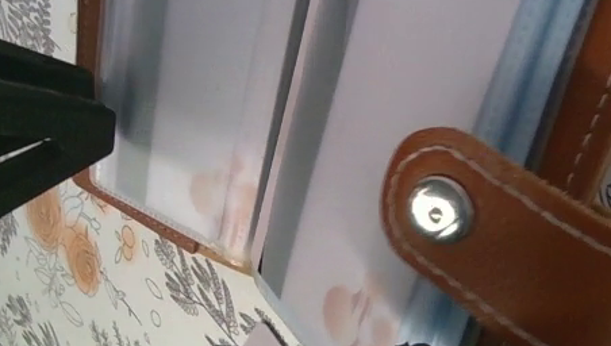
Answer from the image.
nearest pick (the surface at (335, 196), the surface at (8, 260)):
The surface at (335, 196).
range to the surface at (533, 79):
94 mm.
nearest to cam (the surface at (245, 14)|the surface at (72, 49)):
The surface at (245, 14).
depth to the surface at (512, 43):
94 mm.
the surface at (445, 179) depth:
89 mm.
